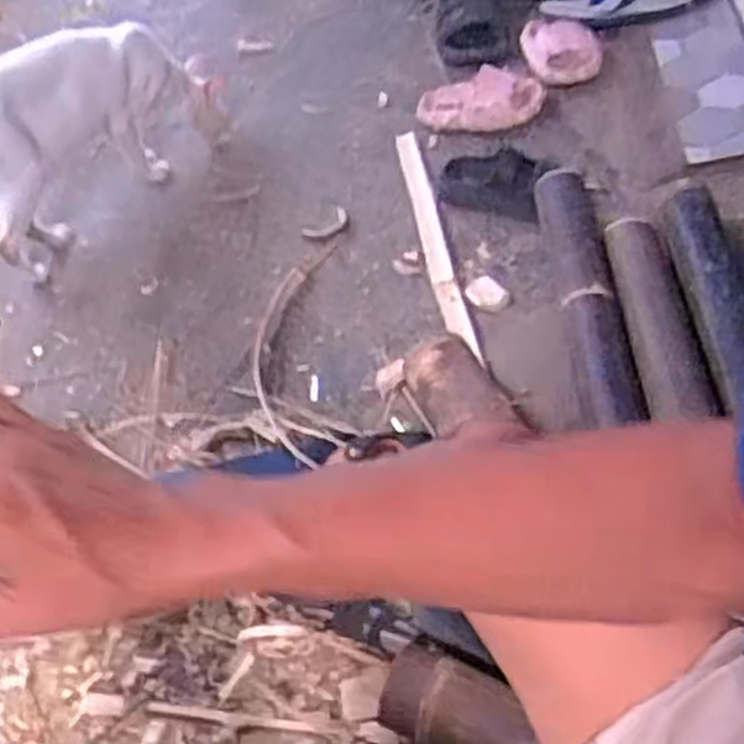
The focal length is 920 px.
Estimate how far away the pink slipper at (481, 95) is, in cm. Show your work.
Edge pixels: (418, 101), (545, 101)
Physical size across the view ≈ 18.3 cm
Size in pixels = 545 - 418 = 127 px
Depth = focal length · physical size / size in pixels = 920 · 18.3 / 127 = 132.6 cm
